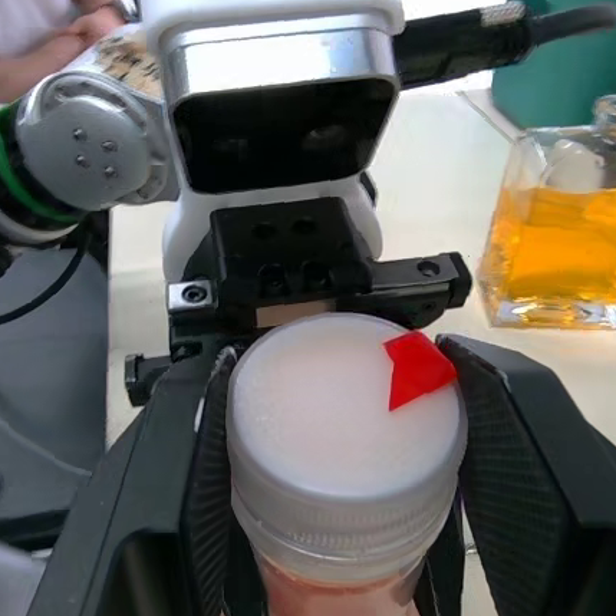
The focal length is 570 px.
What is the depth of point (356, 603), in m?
0.095
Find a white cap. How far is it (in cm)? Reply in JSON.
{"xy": [346, 480], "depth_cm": 7.7}
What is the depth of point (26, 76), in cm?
84.9
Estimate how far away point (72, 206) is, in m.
0.250
